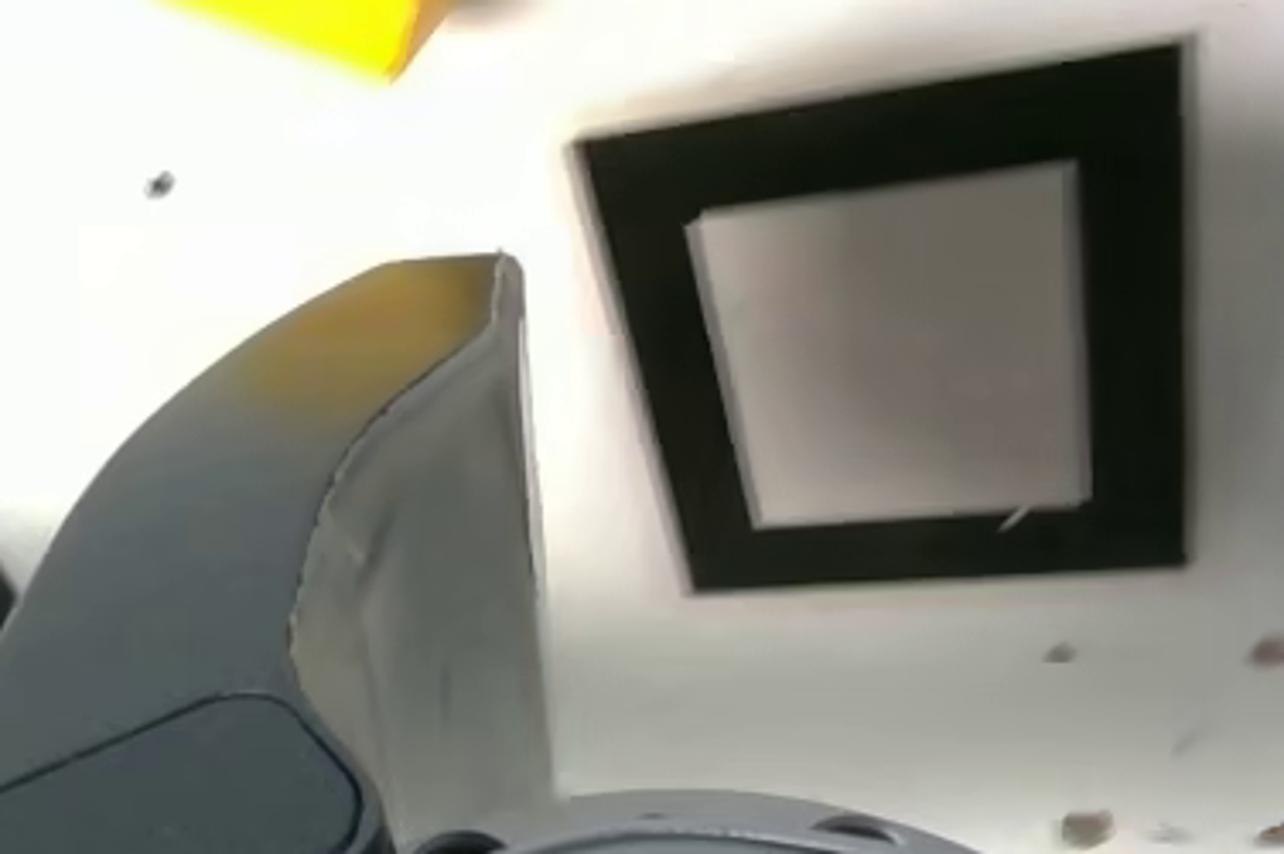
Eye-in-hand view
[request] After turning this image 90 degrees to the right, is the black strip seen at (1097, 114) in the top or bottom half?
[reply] bottom
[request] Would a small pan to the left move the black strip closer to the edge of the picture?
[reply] yes
